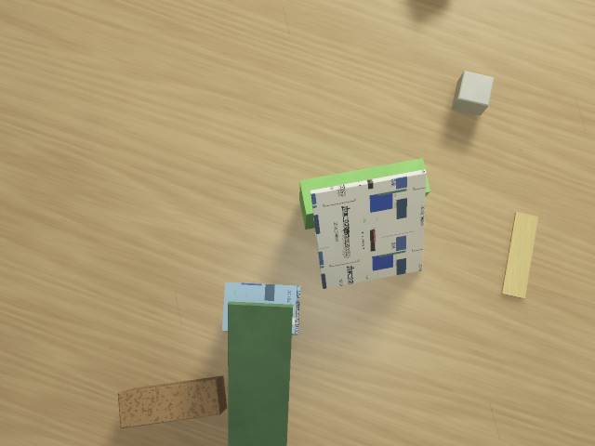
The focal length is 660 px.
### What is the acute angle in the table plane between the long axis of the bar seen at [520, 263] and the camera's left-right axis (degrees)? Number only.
77

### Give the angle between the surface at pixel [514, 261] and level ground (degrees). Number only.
0

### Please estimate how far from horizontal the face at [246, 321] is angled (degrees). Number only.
34

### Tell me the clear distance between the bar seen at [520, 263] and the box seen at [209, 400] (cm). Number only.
29

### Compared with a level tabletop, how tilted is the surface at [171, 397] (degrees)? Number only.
0

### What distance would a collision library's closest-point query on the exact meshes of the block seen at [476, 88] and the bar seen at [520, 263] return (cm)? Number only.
11

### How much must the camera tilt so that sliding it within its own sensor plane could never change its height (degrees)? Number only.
10

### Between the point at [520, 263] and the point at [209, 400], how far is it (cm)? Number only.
34

